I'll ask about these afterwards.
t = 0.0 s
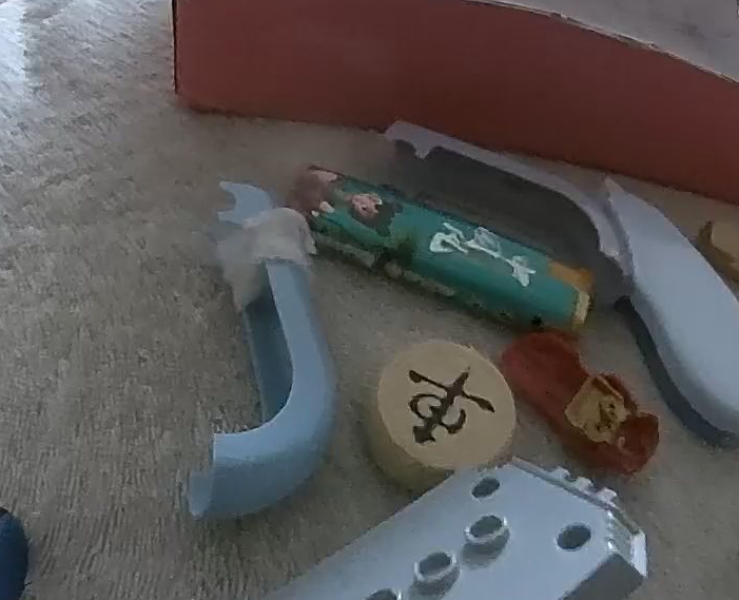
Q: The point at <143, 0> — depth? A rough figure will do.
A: 0.24 metres
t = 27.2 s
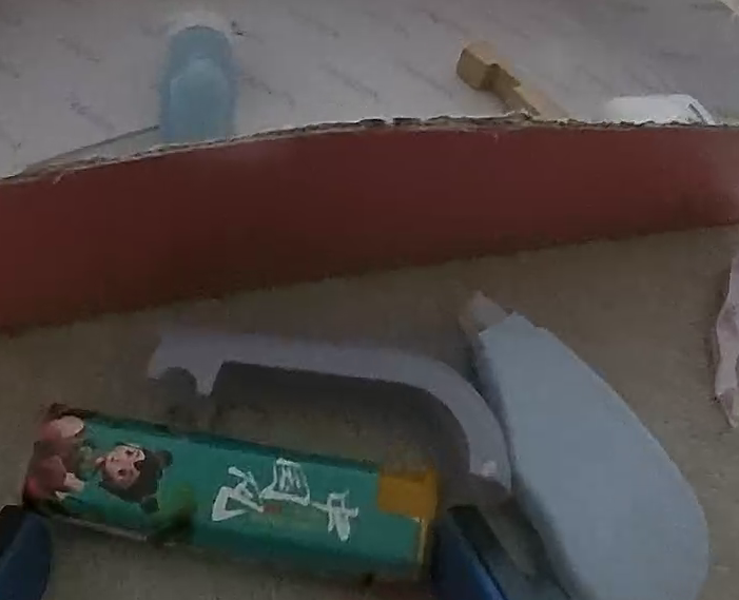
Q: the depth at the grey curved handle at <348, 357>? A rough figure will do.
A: 0.13 metres
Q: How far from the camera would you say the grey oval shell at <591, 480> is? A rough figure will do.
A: 0.13 metres
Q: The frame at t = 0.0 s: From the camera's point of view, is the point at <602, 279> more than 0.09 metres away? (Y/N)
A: Y
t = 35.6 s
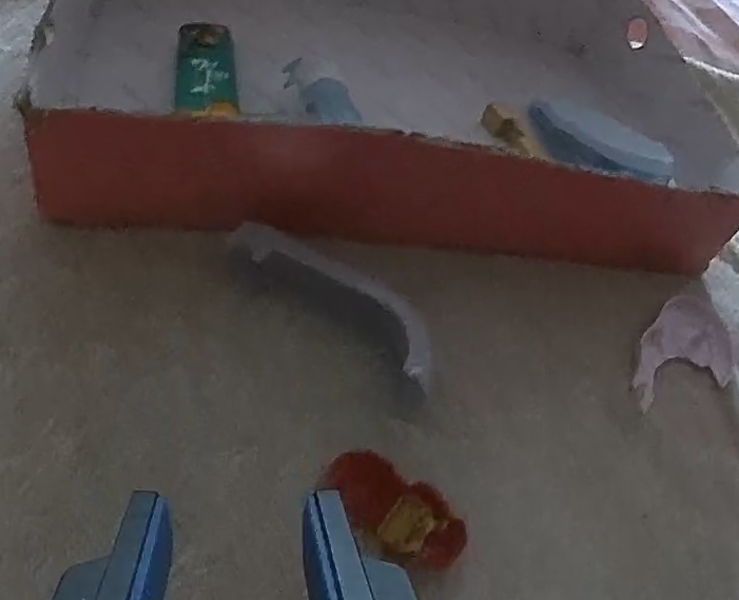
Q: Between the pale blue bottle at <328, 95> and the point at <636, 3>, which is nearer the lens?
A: The pale blue bottle at <328, 95>
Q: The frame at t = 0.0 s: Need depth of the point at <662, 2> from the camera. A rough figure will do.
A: 0.32 metres
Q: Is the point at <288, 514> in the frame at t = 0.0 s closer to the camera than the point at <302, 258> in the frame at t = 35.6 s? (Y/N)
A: Y
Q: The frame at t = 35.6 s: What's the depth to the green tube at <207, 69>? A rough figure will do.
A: 0.23 metres
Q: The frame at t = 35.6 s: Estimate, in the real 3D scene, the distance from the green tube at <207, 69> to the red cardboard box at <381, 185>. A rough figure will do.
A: 0.09 metres
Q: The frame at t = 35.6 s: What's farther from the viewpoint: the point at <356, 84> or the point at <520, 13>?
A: The point at <520, 13>
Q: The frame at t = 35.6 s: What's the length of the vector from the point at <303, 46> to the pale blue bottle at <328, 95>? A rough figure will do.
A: 0.07 metres
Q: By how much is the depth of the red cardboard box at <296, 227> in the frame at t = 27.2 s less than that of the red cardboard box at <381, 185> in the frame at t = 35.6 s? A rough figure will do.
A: 0.07 metres
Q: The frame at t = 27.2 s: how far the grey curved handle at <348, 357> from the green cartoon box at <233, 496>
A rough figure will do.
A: 0.03 metres
